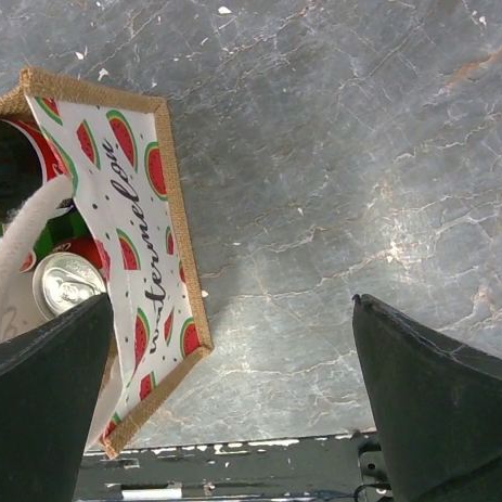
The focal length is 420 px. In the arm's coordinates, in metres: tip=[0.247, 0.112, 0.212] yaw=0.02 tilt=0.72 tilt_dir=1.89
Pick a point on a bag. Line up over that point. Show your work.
Bag: at (107, 134)
Where the gripper would land: (295, 231)
Error right in the picture ≈ -0.113 m
Error up in the picture ≈ 0.070 m
Picture right, in the arm's axes = (cos(yaw), sin(yaw)) = (cos(0.02), sin(0.02)) = (1.000, 0.020)
Picture up, in the arm's axes = (-sin(yaw), cos(yaw)) = (-0.020, 1.000)
Move = error right · picture right + error up · picture up = -0.113 · (1.000, 0.020) + 0.070 · (-0.020, 1.000) = (-0.114, 0.068) m
Target = tip + move = (0.247, 0.112) + (-0.114, 0.068) = (0.133, 0.180) m
Length of the move = √((-0.114)² + 0.068²) = 0.133 m
Lined up before the move (within 0.02 m)? 0.133 ≥ 0.02, so no
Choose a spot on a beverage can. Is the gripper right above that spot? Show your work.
Beverage can: at (66, 279)
Where the gripper would land: (295, 231)
Error right in the picture ≈ -0.129 m
Error up in the picture ≈ -0.018 m
Picture right, in the arm's axes = (cos(yaw), sin(yaw)) = (cos(0.02), sin(0.02)) = (1.000, 0.020)
Picture up, in the arm's axes = (-sin(yaw), cos(yaw)) = (-0.020, 1.000)
Move = error right · picture right + error up · picture up = -0.129 · (1.000, 0.020) + (-0.018) · (-0.020, 1.000) = (-0.129, -0.021) m
Target = tip + move = (0.247, 0.112) + (-0.129, -0.021) = (0.118, 0.091) m
Length of the move = √((-0.129)² + (-0.021)²) = 0.131 m
Lined up (within 0.02 m)? 0.131 ≥ 0.02, so no
